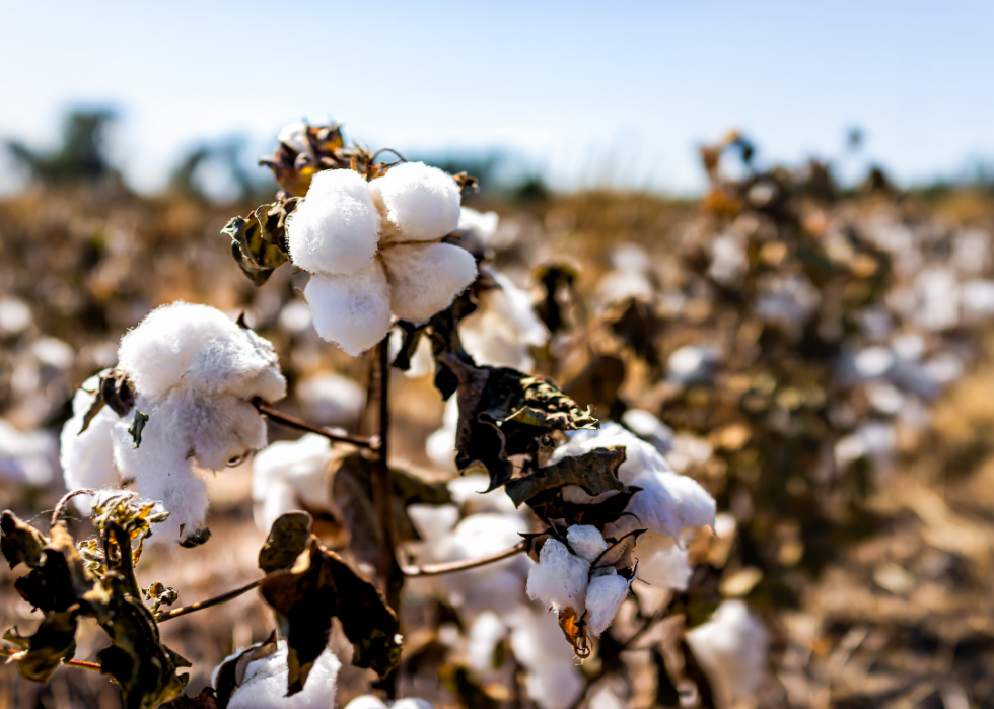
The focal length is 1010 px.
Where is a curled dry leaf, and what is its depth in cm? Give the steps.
Position in the image: (325, 603)
Edges: (270, 532), (385, 674)
Size in pixels = √((385 − 270)² + (674 − 532)²) = 183 px
Real size ≈ 5.3 cm
Distance = focal length × real size / size in pixels = 1010 × 5.3 / 183 = 29.3 cm
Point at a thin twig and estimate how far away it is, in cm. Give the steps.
Position in the image: (462, 564)
Edges: (404, 574), (523, 550)
Size in pixels = √((523 − 404)² + (574 − 550)²) = 121 px
Real size ≈ 4.2 cm
Distance = focal length × real size / size in pixels = 1010 × 4.2 / 121 = 35.1 cm
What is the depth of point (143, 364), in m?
0.28
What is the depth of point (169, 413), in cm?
28.7
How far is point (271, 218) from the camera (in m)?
0.29
